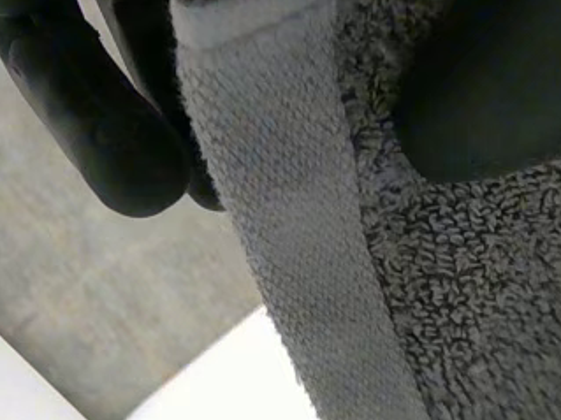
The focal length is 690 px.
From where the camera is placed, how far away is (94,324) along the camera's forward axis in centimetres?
69.4

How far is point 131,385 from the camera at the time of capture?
0.71 meters

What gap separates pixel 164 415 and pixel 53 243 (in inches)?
7.77

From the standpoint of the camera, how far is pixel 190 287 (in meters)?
0.69

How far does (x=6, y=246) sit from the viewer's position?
67.6 centimetres

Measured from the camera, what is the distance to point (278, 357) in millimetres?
534

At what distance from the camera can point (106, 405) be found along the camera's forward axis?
0.71 metres

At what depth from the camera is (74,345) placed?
698mm

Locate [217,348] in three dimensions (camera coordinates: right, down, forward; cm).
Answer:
(-6.0, 13.6, 67.9)

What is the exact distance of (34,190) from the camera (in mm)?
667

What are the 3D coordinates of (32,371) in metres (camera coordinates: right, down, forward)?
(-0.235, 0.155, 0.675)

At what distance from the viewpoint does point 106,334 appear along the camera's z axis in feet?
2.29

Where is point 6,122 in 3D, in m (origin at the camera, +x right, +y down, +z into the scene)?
(-0.251, -0.081, 0.654)
